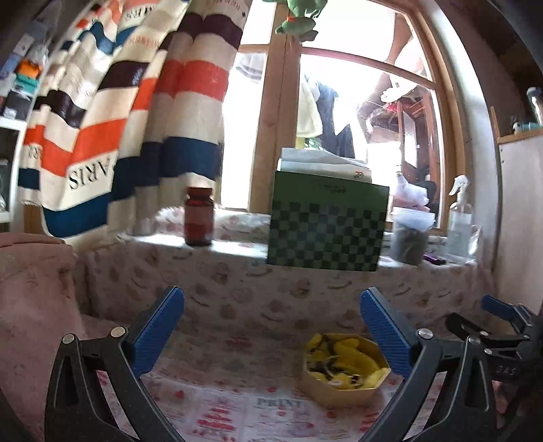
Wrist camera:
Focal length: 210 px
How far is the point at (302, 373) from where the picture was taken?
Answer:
The camera is 208 mm from the point at (302, 373).
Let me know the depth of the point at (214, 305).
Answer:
Estimated at 337 mm.
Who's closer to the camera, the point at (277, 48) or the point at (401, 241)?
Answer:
Closer: the point at (401, 241)
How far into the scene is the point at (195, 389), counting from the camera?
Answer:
Its depth is about 185 mm.
